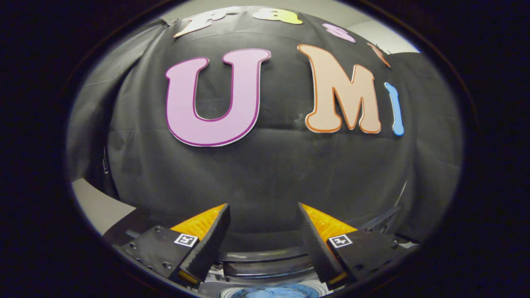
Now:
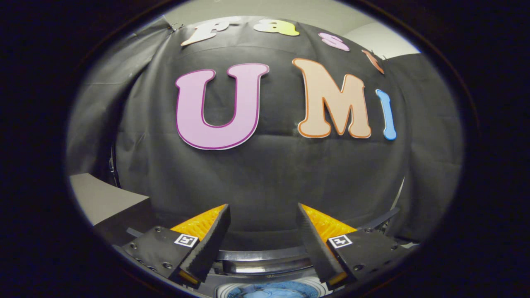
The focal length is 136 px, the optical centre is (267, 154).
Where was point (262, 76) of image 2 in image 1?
[263, 62]
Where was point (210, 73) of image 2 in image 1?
[203, 60]
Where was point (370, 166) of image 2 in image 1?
[378, 163]
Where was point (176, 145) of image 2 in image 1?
[168, 142]
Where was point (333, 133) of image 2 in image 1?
[343, 127]
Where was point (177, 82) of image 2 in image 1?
[167, 74]
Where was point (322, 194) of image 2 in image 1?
[327, 193]
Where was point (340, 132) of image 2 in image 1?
[351, 126]
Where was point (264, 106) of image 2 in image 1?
[265, 96]
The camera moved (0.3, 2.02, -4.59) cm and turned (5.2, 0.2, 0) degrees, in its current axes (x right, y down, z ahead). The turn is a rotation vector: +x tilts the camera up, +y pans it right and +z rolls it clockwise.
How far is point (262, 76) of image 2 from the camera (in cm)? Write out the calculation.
In image 1: (263, 62)
Lens distortion: too large to triangulate
Depth by eye ~ 34.7 cm
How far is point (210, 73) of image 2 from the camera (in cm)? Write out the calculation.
In image 1: (203, 60)
Lens distortion: too large to triangulate
Depth by eye ~ 33.3 cm
